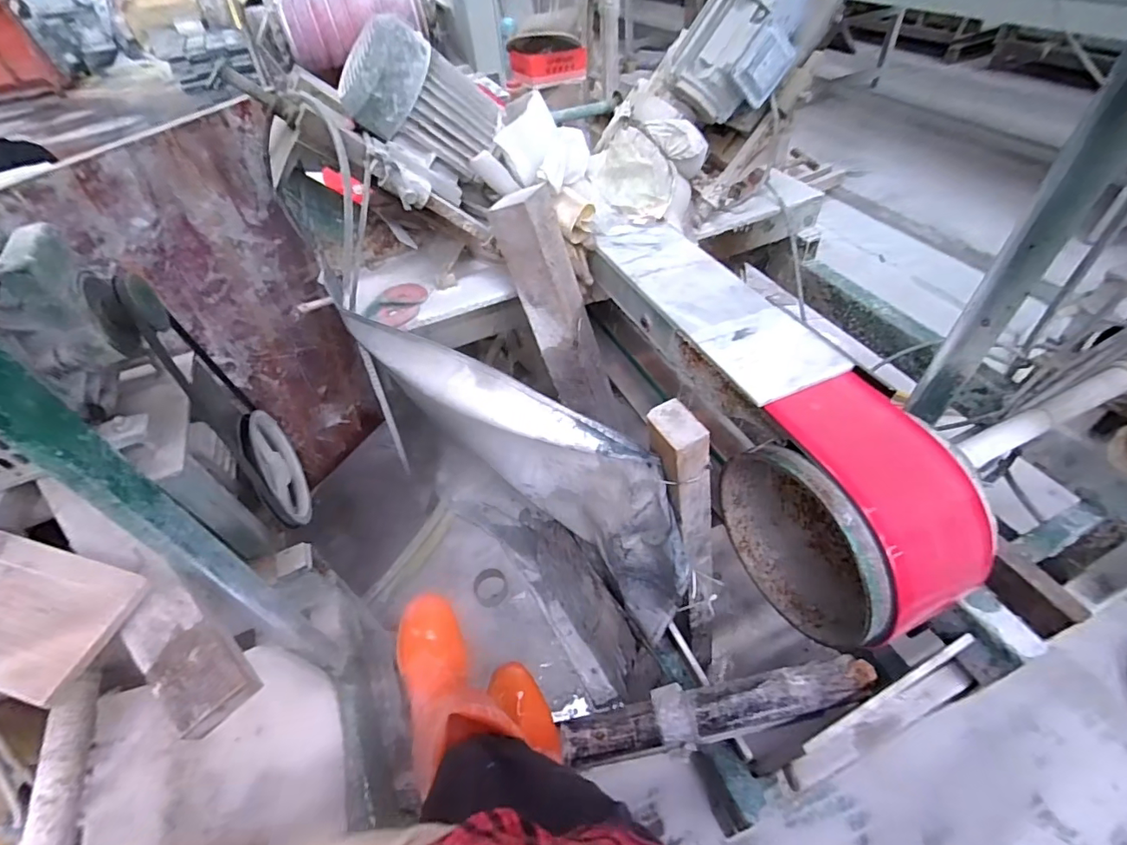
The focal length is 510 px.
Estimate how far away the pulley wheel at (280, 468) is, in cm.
86.8
